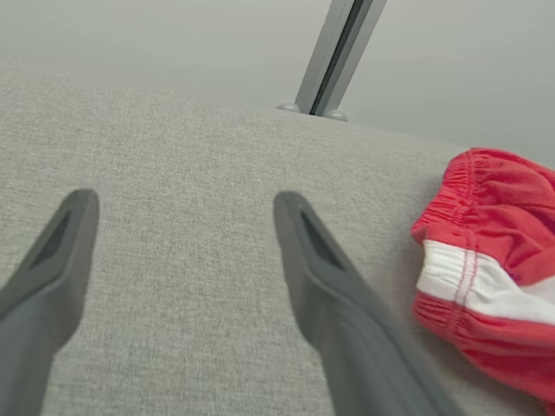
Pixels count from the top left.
How far into the scene is the point at x=7, y=40, counting from the camera (m)? Reply in plain English. 0.560 m from the camera.
Which is the more distant of the point at x=58, y=401 and the point at x=254, y=192? Reply in plain English. The point at x=254, y=192, I'd say.
If I'm looking through this camera, how far away is the point at x=452, y=12 (m)? Reply in plain English. About 0.651 m.
How much greater is the camera distance to the point at x=436, y=356 than to the point at x=50, y=333 (m)? Reply in plain English. Around 0.135 m deeper.
Along the viewing direction, how far away is the point at x=254, y=339 (m)? Reply in plain English. The depth is 0.188 m.
